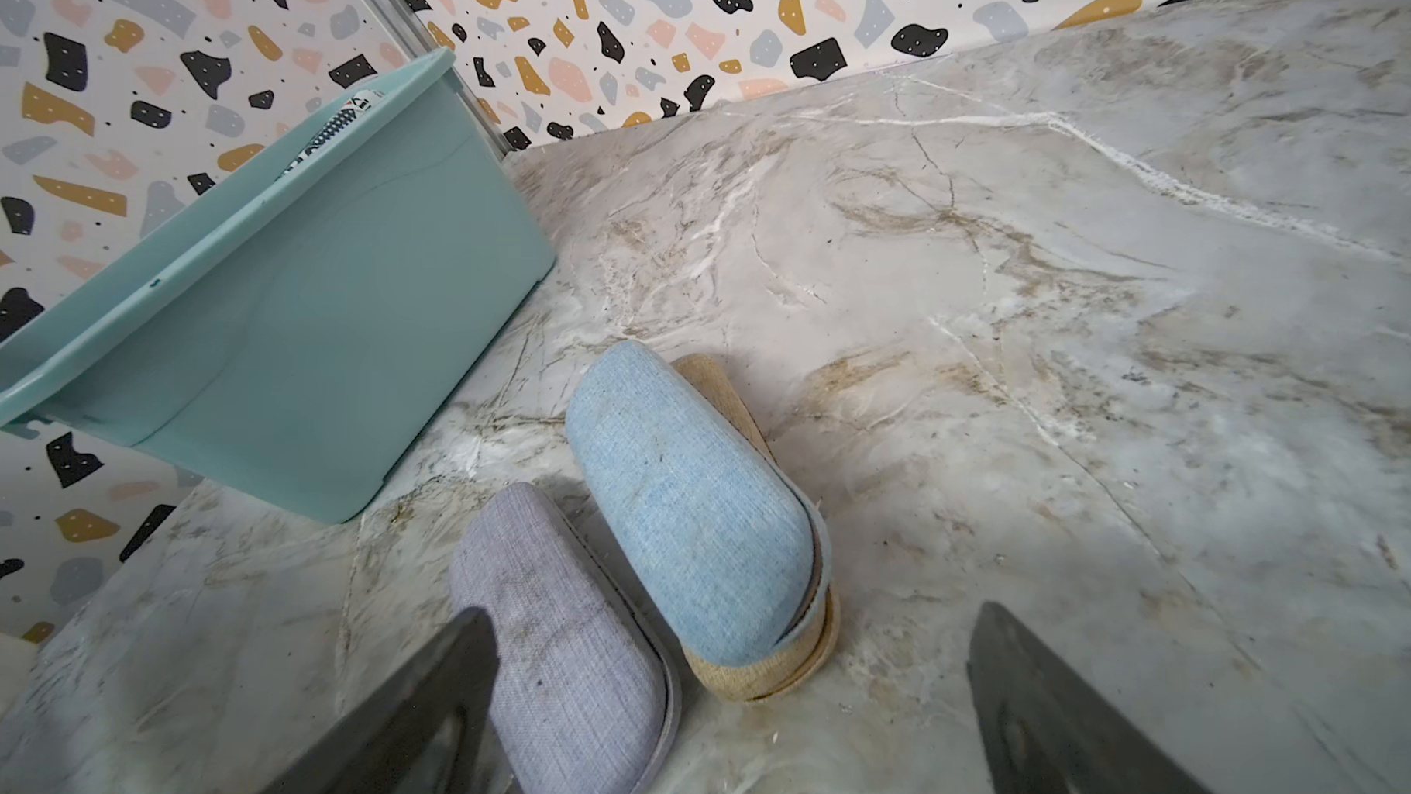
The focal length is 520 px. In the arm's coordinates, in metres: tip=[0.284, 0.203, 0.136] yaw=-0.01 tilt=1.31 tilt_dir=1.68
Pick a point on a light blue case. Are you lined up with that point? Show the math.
Light blue case: pixel (691, 502)
Going straight down, the gripper lands at: (880, 770)
Offset right in the image ~ -0.041 m
Offset up in the image ~ 0.064 m
Image right, in the arm's axes = (cos(yaw), sin(yaw)) = (cos(-0.01), sin(-0.01)) = (1.000, -0.010)
Image up, in the arm's axes = (-sin(yaw), cos(yaw)) = (0.010, 1.000)
Move = offset right * image right + offset up * image up = -0.041 * (1.000, -0.010) + 0.064 * (0.010, 1.000) = (-0.040, 0.064) m
New position = tip + move = (0.284, 0.203) + (-0.040, 0.064) = (0.244, 0.267) m
Length of the move = sqrt((-0.040)**2 + 0.064**2) = 0.075 m
Lined up (within 0.02 m)? 0.075 >= 0.02, so no
